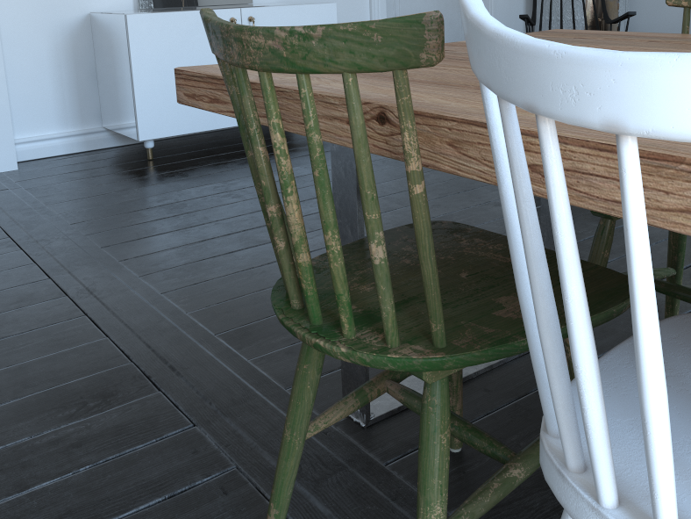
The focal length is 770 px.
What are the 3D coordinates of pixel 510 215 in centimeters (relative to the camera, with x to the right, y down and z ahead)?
(14, -4, 67)

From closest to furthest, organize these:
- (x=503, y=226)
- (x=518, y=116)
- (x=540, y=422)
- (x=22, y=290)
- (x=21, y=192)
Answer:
(x=518, y=116) < (x=540, y=422) < (x=22, y=290) < (x=503, y=226) < (x=21, y=192)

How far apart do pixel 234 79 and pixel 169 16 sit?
2.98 metres

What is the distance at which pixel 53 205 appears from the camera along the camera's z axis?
10.5 feet

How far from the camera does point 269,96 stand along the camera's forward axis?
848mm

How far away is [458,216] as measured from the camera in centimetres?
281

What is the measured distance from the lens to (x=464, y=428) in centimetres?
113

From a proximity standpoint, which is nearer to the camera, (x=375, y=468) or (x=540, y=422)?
(x=375, y=468)

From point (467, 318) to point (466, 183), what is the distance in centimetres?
231

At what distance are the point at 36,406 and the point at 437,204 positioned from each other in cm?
168

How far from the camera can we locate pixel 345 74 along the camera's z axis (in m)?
0.75

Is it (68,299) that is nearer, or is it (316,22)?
(68,299)

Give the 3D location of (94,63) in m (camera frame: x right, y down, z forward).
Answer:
(-1.35, -1.04, 4.09)

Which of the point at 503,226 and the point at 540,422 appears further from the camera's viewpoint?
the point at 503,226

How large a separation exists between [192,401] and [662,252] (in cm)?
150

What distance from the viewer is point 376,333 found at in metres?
0.95

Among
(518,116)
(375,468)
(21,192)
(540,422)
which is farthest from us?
(21,192)

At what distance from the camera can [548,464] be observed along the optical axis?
715 mm

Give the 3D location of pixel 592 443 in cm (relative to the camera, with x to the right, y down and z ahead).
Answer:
(19, 14, 61)

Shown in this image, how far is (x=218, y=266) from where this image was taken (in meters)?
2.45

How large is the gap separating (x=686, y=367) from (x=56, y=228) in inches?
98.4

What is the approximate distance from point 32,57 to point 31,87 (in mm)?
153

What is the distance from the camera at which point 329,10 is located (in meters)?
4.18
